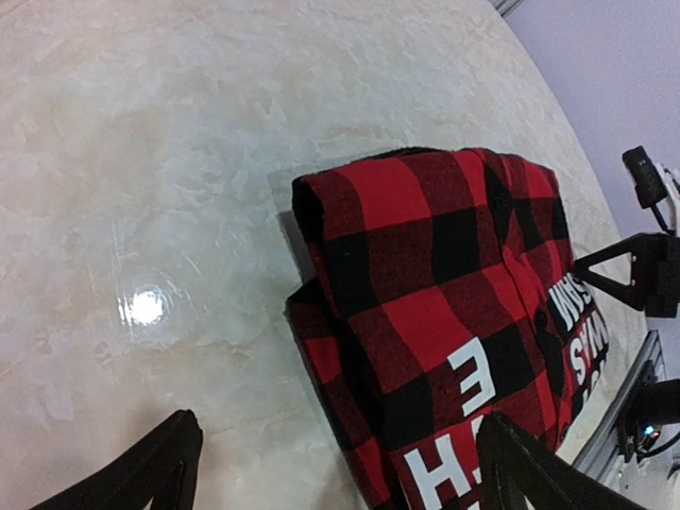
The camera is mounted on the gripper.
[request] If a wipe transition reveals the image starting from the right edge, is the gripper revealed after or before the white lettering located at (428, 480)?
[reply] after
[request] In the camera's view, would moving the gripper a little to the right bring it sideways nearer to the white lettering?
[reply] yes
[request] Could the gripper sweep through the whole left half of the photo and hit the part of the red-and-black plaid shirt located at (444, 313)?
[reply] no
